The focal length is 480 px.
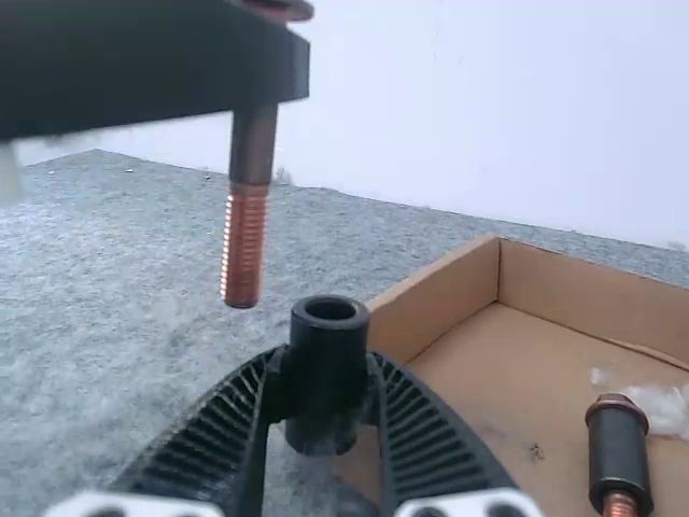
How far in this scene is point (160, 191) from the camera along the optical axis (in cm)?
47.7

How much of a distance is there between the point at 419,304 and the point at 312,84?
291mm

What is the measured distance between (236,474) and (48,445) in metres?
0.150

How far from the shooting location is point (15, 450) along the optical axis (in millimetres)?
185

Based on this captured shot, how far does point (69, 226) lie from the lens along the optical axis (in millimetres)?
393

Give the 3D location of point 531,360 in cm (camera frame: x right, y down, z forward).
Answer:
(8.4, 4.8, 23.2)

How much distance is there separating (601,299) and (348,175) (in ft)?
0.894

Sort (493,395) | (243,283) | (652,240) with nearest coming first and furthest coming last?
1. (243,283)
2. (493,395)
3. (652,240)

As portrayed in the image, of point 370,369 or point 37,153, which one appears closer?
point 370,369

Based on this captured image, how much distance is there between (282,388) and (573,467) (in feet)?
0.408

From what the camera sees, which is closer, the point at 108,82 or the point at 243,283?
the point at 108,82

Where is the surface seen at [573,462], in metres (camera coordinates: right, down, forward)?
(0.081, 0.075, 0.180)

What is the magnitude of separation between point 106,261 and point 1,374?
123 millimetres

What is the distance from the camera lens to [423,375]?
0.222 meters

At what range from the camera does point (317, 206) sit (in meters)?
0.435

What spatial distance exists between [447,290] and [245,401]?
6.11 inches

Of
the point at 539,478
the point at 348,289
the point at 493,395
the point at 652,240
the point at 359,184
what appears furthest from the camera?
the point at 359,184

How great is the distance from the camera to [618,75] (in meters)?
0.330

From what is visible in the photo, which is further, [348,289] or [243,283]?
[348,289]

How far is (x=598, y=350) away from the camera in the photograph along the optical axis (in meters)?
0.239

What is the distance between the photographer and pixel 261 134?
96 mm

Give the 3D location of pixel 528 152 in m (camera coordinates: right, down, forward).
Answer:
(0.134, -0.082, 0.376)

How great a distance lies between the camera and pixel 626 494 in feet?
0.504
